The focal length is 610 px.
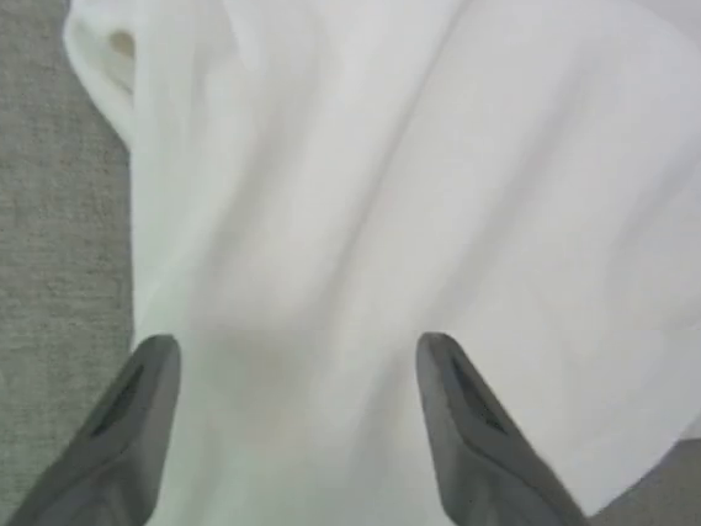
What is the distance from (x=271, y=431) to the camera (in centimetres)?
13.5

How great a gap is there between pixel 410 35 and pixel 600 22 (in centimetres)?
7.3

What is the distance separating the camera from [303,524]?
0.134 meters

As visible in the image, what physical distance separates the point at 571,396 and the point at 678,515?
0.330 feet

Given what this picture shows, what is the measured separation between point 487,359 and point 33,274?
0.113 meters

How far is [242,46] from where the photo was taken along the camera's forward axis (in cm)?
13.8

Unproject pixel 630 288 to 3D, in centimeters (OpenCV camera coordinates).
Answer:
(8.6, 0.8, 19.0)

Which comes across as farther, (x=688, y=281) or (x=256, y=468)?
(x=688, y=281)

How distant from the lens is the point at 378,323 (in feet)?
0.487

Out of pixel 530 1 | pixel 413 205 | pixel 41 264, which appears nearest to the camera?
pixel 41 264

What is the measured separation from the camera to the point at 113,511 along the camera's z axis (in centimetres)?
7.2

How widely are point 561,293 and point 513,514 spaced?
0.390 feet

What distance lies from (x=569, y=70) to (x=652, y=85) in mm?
33

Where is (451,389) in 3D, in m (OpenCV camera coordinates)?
(0.014, 0.018, 0.087)

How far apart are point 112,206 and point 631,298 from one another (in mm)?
152

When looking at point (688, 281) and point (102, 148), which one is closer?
point (102, 148)

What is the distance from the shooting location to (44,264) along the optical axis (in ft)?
0.416

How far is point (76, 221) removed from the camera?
0.433 ft

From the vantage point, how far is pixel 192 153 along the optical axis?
0.429 feet

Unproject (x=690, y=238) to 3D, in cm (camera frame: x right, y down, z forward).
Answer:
(11.2, -0.8, 20.4)

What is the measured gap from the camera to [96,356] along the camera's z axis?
12.9cm

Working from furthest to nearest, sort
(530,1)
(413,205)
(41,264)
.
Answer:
(530,1) → (413,205) → (41,264)

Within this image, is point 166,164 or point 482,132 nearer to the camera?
point 166,164
